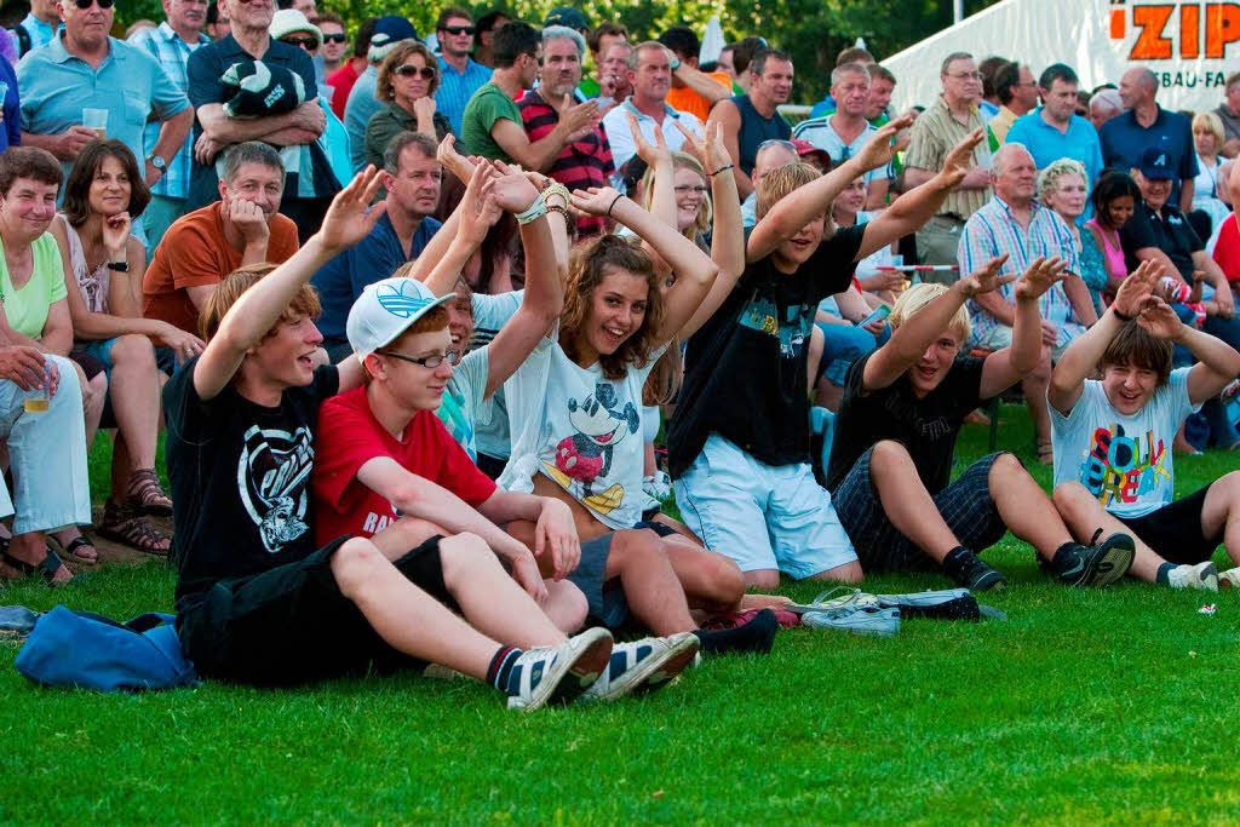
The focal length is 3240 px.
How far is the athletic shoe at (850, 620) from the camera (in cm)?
1128.3
